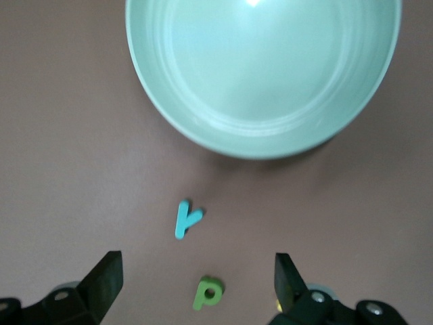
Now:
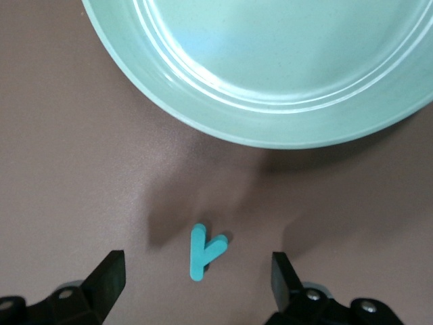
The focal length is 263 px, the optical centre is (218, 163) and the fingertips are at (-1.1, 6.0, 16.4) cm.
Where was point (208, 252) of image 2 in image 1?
[189, 220]
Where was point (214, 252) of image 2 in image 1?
[193, 220]
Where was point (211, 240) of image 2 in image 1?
[191, 212]
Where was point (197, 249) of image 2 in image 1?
[182, 217]
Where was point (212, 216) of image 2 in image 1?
[193, 195]
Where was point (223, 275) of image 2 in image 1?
[198, 236]
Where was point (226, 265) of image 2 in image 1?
[200, 229]
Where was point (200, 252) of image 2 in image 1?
[183, 219]
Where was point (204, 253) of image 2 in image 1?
[186, 220]
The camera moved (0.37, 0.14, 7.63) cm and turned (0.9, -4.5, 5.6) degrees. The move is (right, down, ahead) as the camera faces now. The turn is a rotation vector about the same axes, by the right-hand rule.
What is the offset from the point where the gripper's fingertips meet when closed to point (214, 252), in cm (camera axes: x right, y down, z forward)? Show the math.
In image 1: (193, 220)
Lens distortion: small
With the camera's turn undone = (193, 220) rotated by (-0.9, 4.5, -5.6) degrees = (220, 225)
Disparity in y = 225 − 252 = -27 px
Pixels from centre = 225 − 163 = 62 px
Depth = (focal length × move down − pixels from centre × move ahead) ÷ disparity = (263 × 0.14 − 62 × 7.63) ÷ (-27) = (36.82 − 473.06) ÷ (-27) = -436.24 ÷ (-27) = 16.2 cm
Right of the camera = (x − centre x) × depth ÷ focal length = (214 − 218) × 16.2 ÷ 263 = -0.2 cm
Down from the camera = (y − centre y) × depth ÷ focal length = (252 − 163) × 16.2 ÷ 263 = 5.5 cm
Offset = (right, down, depth) − fingertips = (-0.2, 5.5, 16.2) − (-1.1, 6.0, 16.4) = (0.9, -0.5, -0.2) cm
Would the fingertips close on that exact spot? yes
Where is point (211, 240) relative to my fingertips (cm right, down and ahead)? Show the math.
In image 1: (191, 212)
Lens distortion: small
With the camera's turn undone = (191, 212) rotated by (-0.9, 4.5, -5.6) degrees = (217, 217)
Disparity in y = 217 − 240 = -23 px
Pixels from centre = 217 − 163 = 54 px
Depth = (focal length × move down − pixels from centre × move ahead) ÷ disparity = (263 × 0.14 − 54 × 7.63) ÷ (-23) = (36.82 − 412.02) ÷ (-23) = -375.2 ÷ (-23) = 16.3 cm
Right of the camera = (x − centre x) × depth ÷ focal length = (211 − 218) × 16.3 ÷ 263 = -0.4 cm
Down from the camera = (y − centre y) × depth ÷ focal length = (240 − 163) × 16.3 ÷ 263 = 4.8 cm
Offset = (right, down, depth) − fingertips = (-0.4, 4.8, 16.3) − (-1.1, 6.0, 16.4) = (0.7, -1.2, -0.1) cm
Would the fingertips close on that exact spot? maybe
